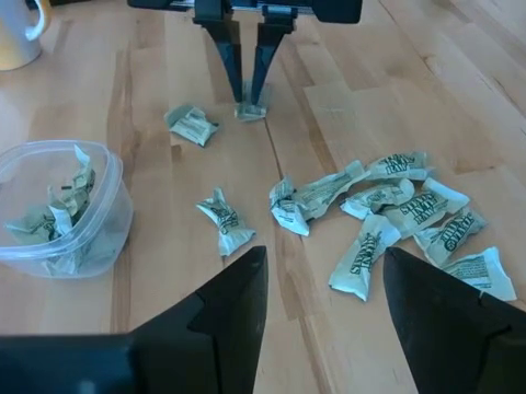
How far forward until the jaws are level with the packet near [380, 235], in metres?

0.118 m

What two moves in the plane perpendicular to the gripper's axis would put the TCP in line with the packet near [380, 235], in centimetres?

right: 4.7 cm; down: 4.8 cm

